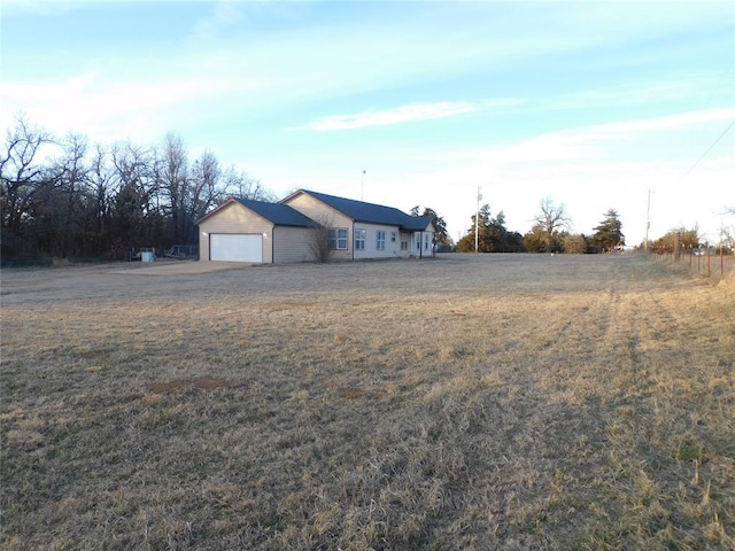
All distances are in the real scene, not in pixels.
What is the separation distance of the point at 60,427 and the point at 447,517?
3.17 metres

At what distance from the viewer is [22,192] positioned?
31250 millimetres

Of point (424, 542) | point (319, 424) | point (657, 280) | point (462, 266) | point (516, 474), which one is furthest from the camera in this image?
point (462, 266)

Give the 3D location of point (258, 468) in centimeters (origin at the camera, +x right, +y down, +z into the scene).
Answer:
(-73, 130, 351)

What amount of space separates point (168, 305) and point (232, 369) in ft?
20.3

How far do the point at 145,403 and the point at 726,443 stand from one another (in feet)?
15.7

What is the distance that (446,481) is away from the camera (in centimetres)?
338

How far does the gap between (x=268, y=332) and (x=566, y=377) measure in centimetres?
457

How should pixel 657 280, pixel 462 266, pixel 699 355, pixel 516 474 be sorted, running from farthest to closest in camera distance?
1. pixel 462 266
2. pixel 657 280
3. pixel 699 355
4. pixel 516 474

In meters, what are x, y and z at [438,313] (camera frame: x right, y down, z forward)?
(1.42, 0.77, 10.45)

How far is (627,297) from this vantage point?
13406mm

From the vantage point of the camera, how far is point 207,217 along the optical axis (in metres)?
32.1

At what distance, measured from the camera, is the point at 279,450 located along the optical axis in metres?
3.82

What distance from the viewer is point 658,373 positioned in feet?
18.9

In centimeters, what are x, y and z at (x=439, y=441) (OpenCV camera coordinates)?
(55, 127, 400)

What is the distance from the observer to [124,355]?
6551 mm

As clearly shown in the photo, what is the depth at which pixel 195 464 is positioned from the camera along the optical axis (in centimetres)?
360

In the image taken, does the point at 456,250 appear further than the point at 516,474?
Yes

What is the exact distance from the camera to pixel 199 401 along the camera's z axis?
4.84 meters

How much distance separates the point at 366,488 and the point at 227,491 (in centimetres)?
86

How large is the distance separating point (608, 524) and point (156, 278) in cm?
1988

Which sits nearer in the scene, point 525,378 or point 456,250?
point 525,378
